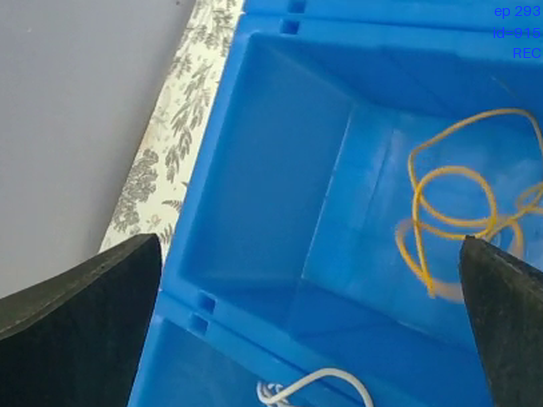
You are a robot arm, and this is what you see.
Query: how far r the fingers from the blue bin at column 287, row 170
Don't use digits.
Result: seven inches
